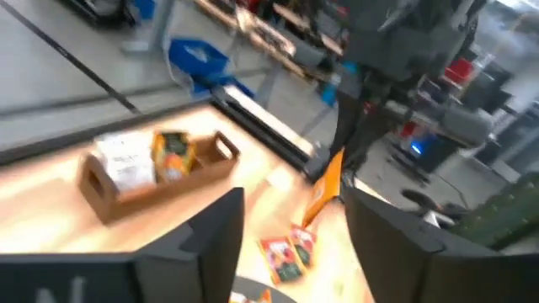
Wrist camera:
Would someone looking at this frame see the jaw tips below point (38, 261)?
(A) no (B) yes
A
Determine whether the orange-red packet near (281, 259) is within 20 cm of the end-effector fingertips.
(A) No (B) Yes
A
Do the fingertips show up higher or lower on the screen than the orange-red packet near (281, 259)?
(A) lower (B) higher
B
